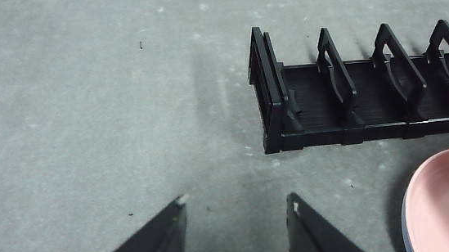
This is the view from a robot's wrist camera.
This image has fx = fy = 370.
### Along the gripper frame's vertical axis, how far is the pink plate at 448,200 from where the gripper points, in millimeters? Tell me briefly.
It's 131 millimeters down in the gripper's frame.

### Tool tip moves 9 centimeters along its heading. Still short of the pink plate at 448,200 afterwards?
yes

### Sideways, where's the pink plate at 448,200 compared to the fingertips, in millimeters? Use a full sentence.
The TCP must translate sideways to align with the pink plate at 448,200, by 203 millimeters to the right.

